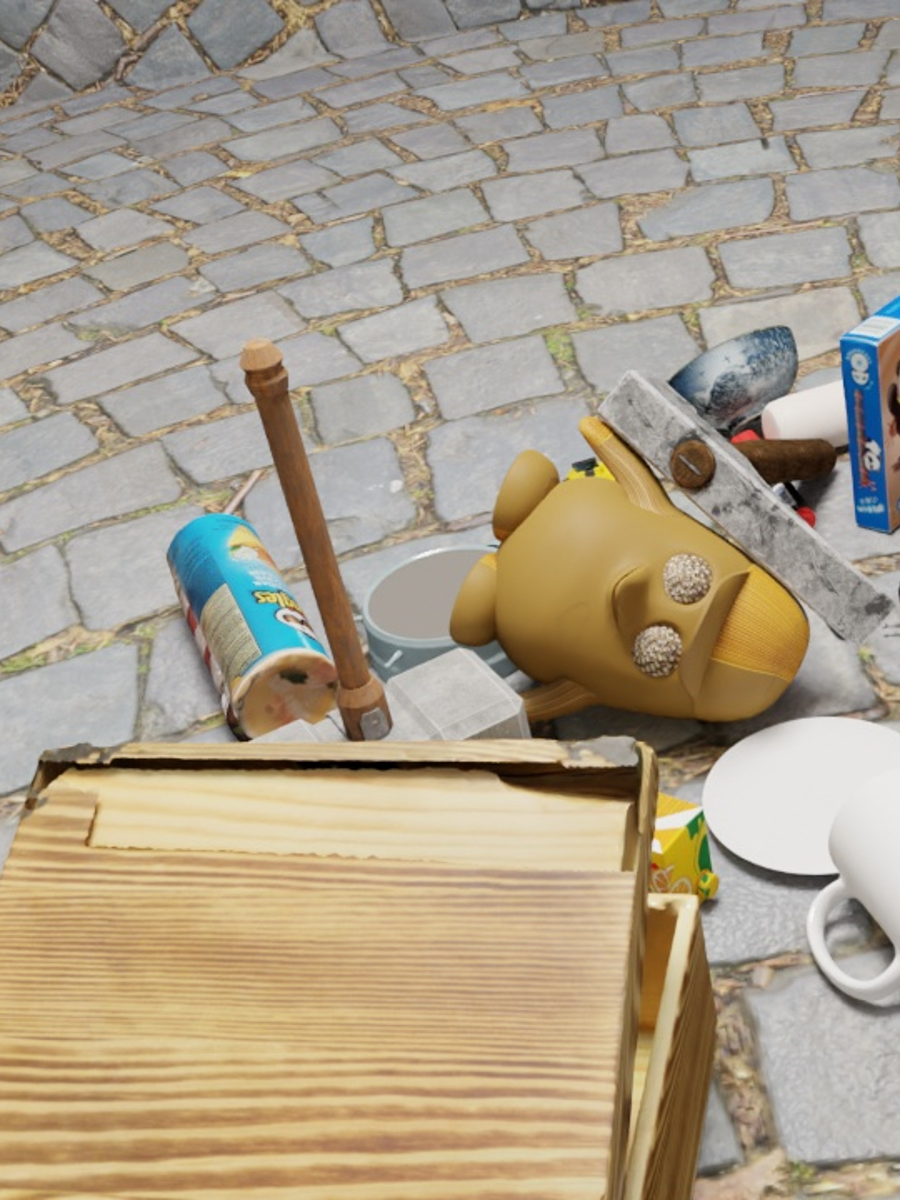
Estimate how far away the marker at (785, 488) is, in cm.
117.7
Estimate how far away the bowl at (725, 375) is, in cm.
125.5
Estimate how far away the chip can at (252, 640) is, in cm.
105.2
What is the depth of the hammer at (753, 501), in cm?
104.9
